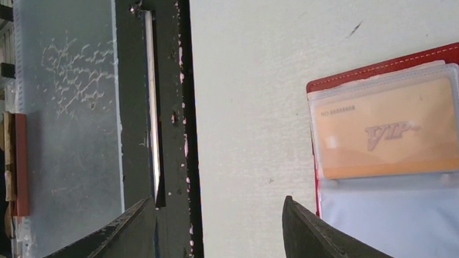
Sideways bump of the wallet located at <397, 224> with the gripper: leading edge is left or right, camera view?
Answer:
right
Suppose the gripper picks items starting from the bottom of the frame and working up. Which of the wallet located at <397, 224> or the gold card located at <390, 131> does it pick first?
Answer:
the wallet
